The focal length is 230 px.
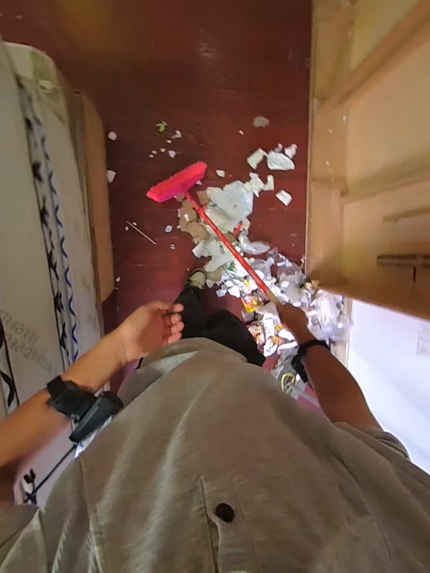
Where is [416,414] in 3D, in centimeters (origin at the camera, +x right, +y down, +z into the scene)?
(93.2, 59.0, 107.3)

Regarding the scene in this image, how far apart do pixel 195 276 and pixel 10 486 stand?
3.495 ft

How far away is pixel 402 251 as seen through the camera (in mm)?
1018

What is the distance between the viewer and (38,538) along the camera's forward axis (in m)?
0.162

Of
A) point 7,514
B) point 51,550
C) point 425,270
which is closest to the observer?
point 51,550

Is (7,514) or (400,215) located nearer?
(7,514)

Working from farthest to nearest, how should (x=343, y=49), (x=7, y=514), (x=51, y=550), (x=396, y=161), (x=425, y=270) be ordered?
(x=343, y=49)
(x=396, y=161)
(x=425, y=270)
(x=7, y=514)
(x=51, y=550)

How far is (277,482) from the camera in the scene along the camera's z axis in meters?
0.190

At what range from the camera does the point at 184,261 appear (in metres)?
1.325

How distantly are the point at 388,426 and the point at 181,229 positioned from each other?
151.9 cm

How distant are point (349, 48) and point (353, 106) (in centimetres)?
28.8

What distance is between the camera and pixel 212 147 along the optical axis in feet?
4.033

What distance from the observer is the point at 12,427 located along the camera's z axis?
316 millimetres

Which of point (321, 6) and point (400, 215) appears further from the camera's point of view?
point (321, 6)

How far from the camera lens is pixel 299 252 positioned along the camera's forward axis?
1.394 m

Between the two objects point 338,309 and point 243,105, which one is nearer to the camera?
point 243,105

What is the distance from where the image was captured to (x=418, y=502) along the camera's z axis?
182 millimetres

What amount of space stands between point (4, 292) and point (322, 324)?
4.873 feet

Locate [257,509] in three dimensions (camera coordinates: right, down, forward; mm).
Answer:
(30, 159, 166)

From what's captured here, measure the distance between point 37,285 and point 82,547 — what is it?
1.872 feet

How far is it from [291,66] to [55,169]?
1348 mm

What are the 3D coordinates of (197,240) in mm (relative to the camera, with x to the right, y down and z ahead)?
(-95, -256, 1298)

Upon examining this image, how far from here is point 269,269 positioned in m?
1.354
